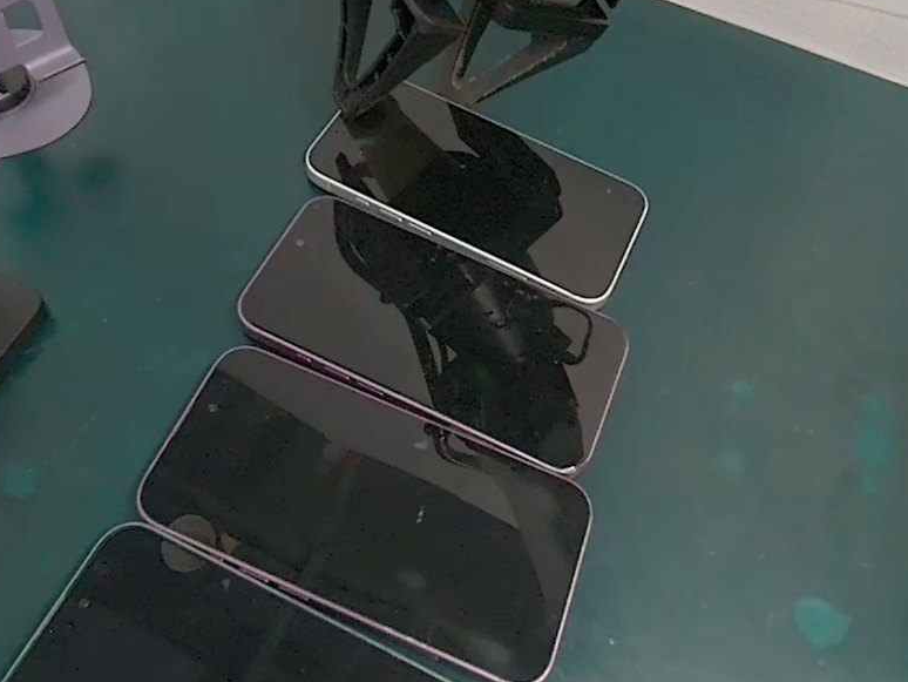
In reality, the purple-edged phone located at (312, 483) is 0.072 meters wide.
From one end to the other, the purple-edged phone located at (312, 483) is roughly 0.149 meters.
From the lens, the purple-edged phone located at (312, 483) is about 0.276 meters away.
